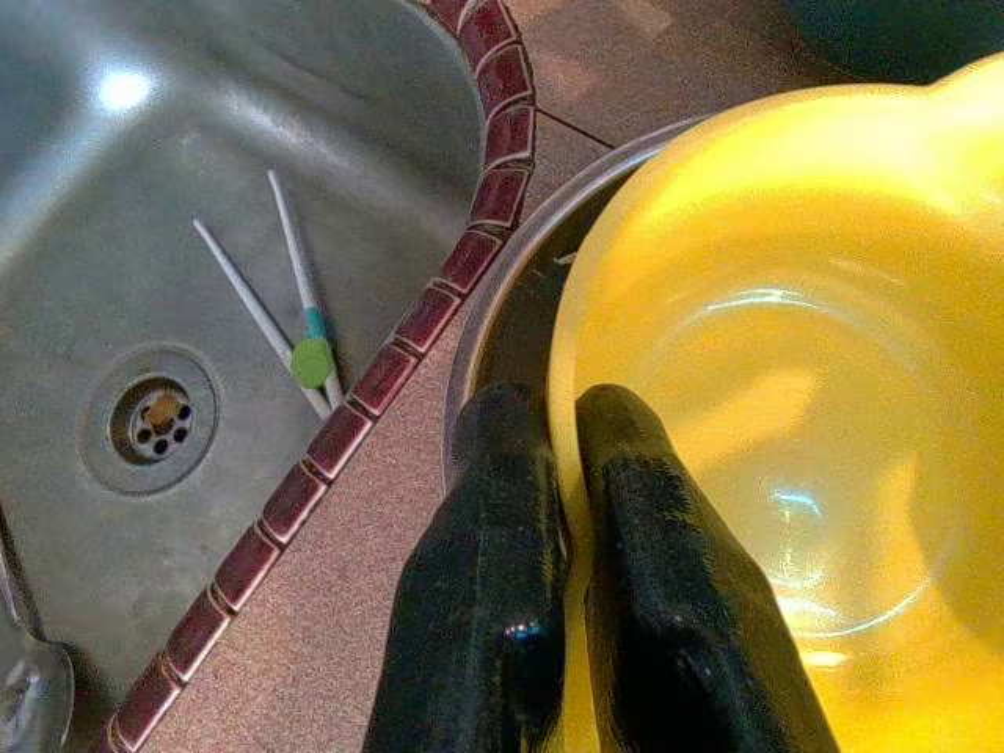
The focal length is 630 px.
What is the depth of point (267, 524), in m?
0.160
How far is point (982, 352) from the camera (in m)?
0.129
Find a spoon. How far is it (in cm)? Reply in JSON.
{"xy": [36, 670], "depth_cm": 31.8}
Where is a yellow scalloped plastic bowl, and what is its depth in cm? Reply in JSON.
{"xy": [789, 281], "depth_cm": 13.5}
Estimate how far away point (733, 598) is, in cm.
6.0
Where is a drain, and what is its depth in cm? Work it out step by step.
Position in the image: (151, 411)
Opposite edges: (95, 476), (202, 368)
Size in the image = √((202 - 95)² + (476 - 368)²) = 152 px
True size ≈ 8.5 cm
Depth = focal length × true size / size in the image = 630 × 8.5 / 152 = 35.2 cm
